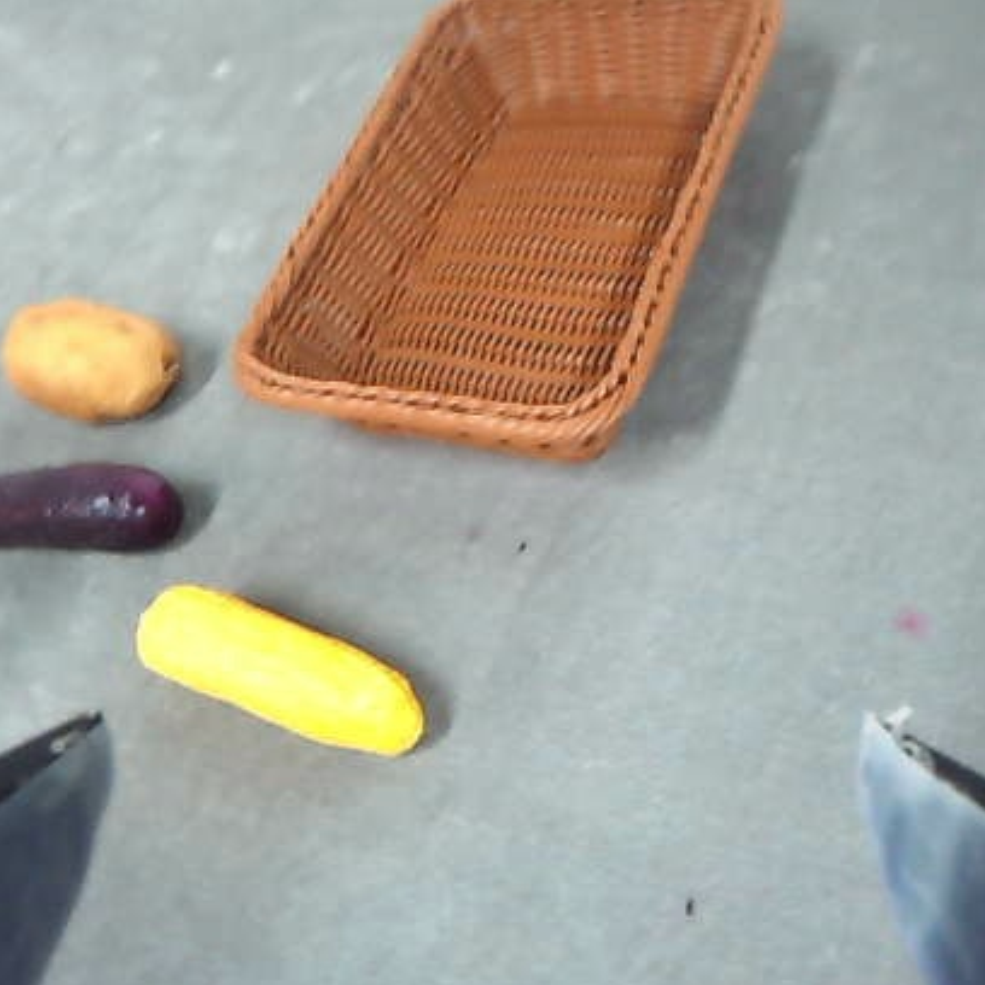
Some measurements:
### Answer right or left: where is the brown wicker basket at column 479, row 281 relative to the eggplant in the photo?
right

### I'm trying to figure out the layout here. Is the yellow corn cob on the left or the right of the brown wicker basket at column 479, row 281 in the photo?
left

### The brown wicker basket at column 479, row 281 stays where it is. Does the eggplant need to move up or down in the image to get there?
up

